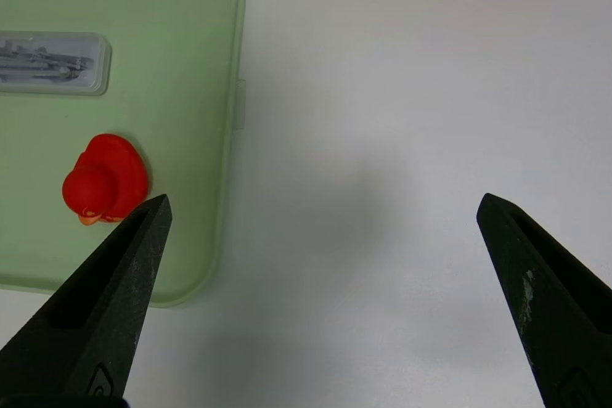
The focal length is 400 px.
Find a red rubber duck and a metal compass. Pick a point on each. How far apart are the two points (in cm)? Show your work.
Red rubber duck: pixel (105, 179), depth ≈ 21.4 cm
Metal compass: pixel (10, 62), depth ≈ 25.1 cm
Gap in the image plane ≈ 11.0 cm
Depth gap = 25.1 - 21.4 = 3.7 cm
Straight-line distance = √(gap in the image plane² + depth gap²) = √(11.0² + 3.7²) = 11.6 cm
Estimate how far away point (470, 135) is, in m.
0.223
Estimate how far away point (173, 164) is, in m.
0.243
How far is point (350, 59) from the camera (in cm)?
23.5
